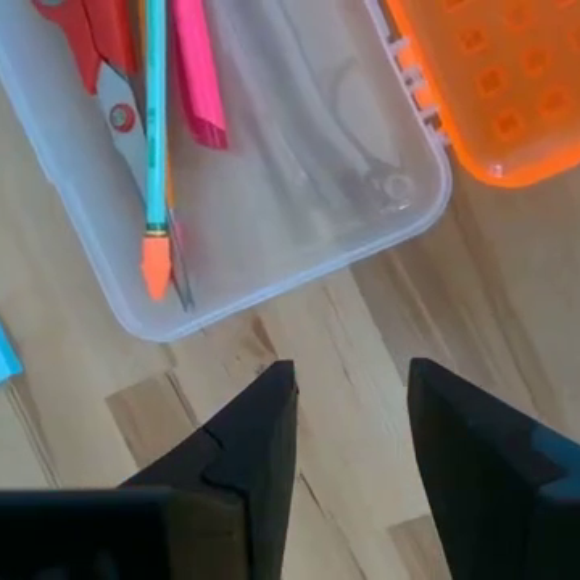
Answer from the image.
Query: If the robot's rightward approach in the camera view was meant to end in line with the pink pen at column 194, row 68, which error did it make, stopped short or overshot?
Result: Overshot.
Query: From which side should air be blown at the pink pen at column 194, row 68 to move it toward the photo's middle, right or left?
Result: Left.
